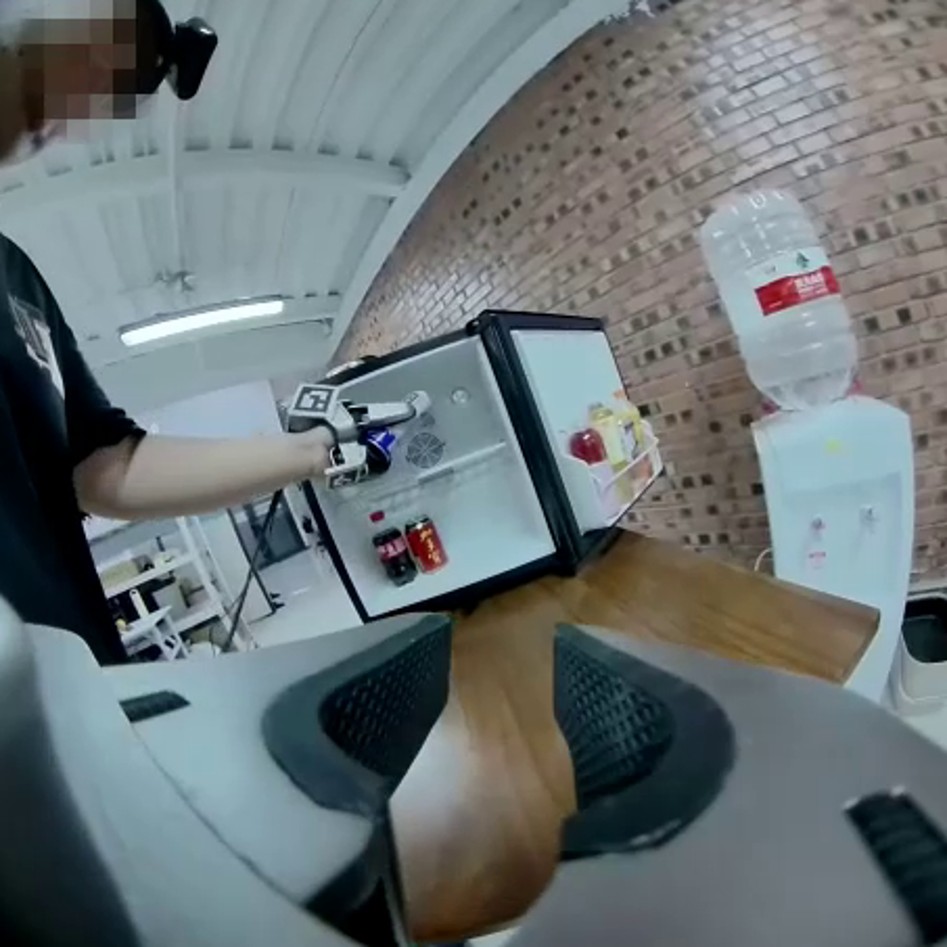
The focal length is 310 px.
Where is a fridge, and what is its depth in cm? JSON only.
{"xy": [515, 502], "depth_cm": 75.6}
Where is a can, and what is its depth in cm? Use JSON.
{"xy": [423, 540], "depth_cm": 63.3}
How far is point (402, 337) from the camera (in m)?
2.08
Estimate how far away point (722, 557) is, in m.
1.08
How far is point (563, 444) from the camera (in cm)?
54.8
